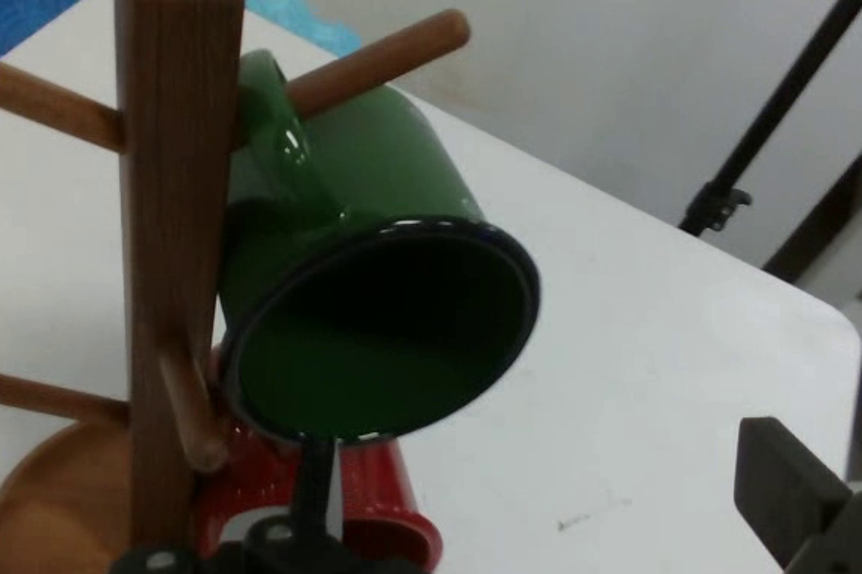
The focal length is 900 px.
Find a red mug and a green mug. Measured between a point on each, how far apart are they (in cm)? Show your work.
Red mug: at (257, 494), depth ≈ 31.6 cm
Green mug: at (379, 304), depth ≈ 29.5 cm
Gap across the image ≈ 7.8 cm
Depth gap = 31.6 - 29.5 = 2.1 cm
Distance = sqrt(gap across the image^2 + depth gap^2) = sqrt(7.8^2 + 2.1^2) = 8.1 cm
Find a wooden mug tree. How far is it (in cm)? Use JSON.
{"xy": [105, 488], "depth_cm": 42.1}
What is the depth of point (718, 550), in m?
0.497
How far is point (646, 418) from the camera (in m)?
0.541
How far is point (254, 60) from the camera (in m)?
0.216
